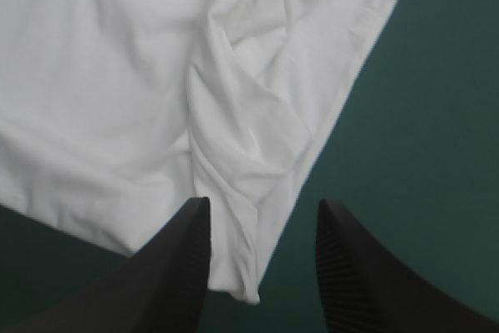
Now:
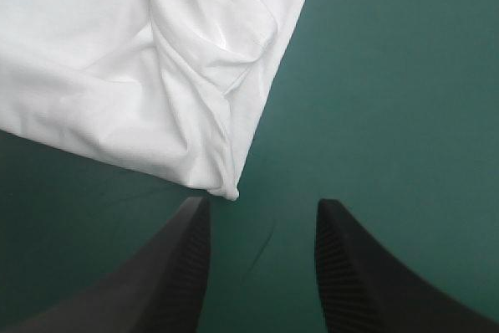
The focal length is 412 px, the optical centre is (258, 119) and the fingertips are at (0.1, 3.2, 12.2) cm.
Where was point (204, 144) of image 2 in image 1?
[229, 250]
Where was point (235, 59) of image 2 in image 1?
[267, 172]
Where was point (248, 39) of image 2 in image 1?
[282, 152]
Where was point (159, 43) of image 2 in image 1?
[194, 152]
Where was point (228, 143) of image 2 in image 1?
[253, 251]
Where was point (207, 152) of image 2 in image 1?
[232, 258]
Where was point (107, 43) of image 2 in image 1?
[145, 146]
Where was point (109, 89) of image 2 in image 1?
[142, 195]
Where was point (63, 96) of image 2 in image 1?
[99, 199]
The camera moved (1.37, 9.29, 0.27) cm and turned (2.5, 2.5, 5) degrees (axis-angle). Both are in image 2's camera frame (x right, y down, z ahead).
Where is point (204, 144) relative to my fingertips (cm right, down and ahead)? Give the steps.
Same point in image 1: (229, 250)
Lens distortion: small
Corrected for the turn = (229, 250) rotated by (-2.5, -2.5, -5) degrees = (223, 273)
Disparity in y = 273 - 144 = 129 px
Pixels from centre = 273 - 119 = 154 px
Depth = (focal length * move down - pixels from centre * move ahead) / disparity = (412 * 9.29 - 154 * 0.27) / 129 = (3827.48 - 41.58) / 129 = 3785.9 / 129 = 29.3 cm
Right of the camera = (x - centre x) * depth / focal length = (204 - 258) * 29.3 / 412 = -3.8 cm
Down from the camera = (y - centre y) * depth / focal length = (144 - 119) * 29.3 / 412 = 1.8 cm
Offset = (right, down, depth) - fingertips = (-3.8, 1.8, 29.3) - (0.1, 3.2, 12.2) = (-3.9, -1.4, 17.1) cm
Would closing now pinch that exact spot? no
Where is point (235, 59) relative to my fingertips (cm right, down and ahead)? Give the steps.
Same point in image 1: (267, 172)
Lens distortion: small
Corrected for the turn = (267, 172) rotated by (-2.5, -2.5, -5) degrees = (254, 190)
Disparity in y = 190 - 59 = 131 px
Pixels from centre = 190 - 119 = 71 px
Depth = (focal length * move down - pixels from centre * move ahead) / disparity = (412 * 9.29 - 71 * 0.27) / 131 = (3827.48 - 19.17) / 131 = 3808.31 / 131 = 29.1 cm
Right of the camera = (x - centre x) * depth / focal length = (235 - 258) * 29.1 / 412 = -1.6 cm
Down from the camera = (y - centre y) * depth / focal length = (59 - 119) * 29.1 / 412 = -4.2 cm
Offset = (right, down, depth) - fingertips = (-1.6, -4.2, 29.1) - (0.1, 3.2, 12.2) = (-1.7, -7.4, 16.9) cm
Would closing now pinch that exact spot? no
